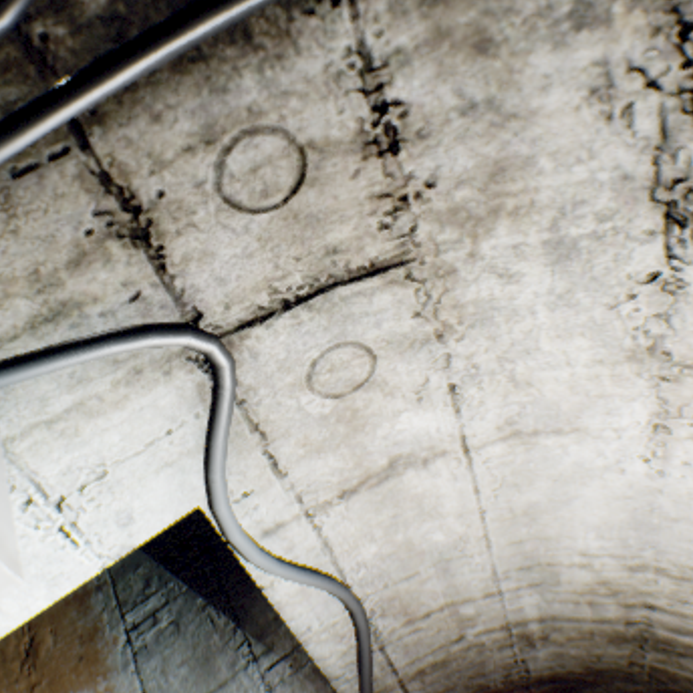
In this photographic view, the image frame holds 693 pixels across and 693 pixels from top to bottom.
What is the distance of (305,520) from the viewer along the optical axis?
1.27m

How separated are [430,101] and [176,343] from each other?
17.8 inches

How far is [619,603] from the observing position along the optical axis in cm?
172

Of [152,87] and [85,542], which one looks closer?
[152,87]

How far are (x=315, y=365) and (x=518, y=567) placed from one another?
0.86 m

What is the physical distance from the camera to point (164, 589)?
7.43 feet

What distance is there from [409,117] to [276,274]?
275mm

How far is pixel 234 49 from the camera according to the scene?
0.67 metres

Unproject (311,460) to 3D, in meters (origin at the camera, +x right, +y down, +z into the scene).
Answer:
(-0.07, 0.19, 1.17)

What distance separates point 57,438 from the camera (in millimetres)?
889

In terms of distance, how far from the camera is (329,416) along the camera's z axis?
3.65ft

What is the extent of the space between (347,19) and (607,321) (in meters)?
0.61

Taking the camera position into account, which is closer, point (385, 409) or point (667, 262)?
point (667, 262)

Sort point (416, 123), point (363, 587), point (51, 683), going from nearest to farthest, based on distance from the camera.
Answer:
1. point (416, 123)
2. point (363, 587)
3. point (51, 683)

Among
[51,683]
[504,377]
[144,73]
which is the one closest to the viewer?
[144,73]

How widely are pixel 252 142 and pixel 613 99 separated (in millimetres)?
422

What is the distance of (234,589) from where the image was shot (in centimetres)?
221

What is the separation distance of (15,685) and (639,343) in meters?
2.20

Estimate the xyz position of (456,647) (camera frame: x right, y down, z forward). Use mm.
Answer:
(267, 773, 1858)

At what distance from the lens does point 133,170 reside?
28.2 inches

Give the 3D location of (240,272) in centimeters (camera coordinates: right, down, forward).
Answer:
(-15, -10, 86)

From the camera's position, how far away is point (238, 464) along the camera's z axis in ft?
3.62

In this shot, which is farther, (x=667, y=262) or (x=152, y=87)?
(x=667, y=262)
